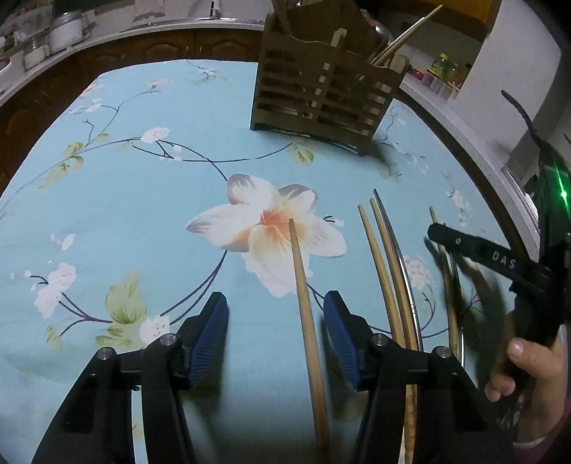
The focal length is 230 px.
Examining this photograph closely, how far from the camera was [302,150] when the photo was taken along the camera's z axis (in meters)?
0.24

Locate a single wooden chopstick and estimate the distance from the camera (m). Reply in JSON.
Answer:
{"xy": [303, 298], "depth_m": 0.144}

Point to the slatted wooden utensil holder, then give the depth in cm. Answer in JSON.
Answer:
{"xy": [321, 90], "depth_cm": 20.4}

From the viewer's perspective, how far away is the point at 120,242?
131mm

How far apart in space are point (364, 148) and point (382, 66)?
11.0cm

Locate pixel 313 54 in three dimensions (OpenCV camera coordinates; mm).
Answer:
(29, -169, 170)

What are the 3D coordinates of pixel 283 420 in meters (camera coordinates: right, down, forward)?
(0.000, 0.105, 0.097)

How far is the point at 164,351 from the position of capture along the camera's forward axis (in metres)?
0.07

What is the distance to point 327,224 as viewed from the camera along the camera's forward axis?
0.18m

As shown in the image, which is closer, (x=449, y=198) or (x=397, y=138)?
(x=449, y=198)

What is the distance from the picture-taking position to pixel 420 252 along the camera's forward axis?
0.640 ft

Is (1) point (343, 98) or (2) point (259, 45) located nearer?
(1) point (343, 98)

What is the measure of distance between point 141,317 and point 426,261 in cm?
23.6

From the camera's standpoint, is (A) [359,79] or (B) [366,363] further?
(A) [359,79]

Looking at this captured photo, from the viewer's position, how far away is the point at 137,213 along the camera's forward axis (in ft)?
0.48

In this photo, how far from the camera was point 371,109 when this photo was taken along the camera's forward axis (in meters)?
0.22

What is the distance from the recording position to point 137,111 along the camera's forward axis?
22.6cm

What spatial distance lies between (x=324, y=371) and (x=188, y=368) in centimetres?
8.9

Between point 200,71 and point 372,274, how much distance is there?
0.44 meters
